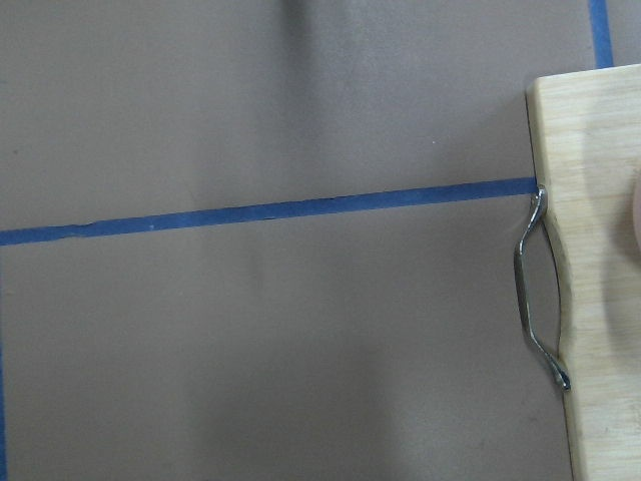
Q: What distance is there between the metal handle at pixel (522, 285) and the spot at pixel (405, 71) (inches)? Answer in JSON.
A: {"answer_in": 6}
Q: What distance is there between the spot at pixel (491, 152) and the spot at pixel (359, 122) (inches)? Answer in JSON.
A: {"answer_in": 3}
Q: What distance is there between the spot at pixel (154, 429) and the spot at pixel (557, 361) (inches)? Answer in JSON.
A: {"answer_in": 10}
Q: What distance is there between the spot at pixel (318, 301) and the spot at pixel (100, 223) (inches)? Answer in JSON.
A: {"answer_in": 6}
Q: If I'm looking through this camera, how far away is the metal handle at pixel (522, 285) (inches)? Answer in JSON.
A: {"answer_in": 11}
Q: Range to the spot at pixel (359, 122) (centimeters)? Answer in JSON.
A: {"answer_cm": 29}
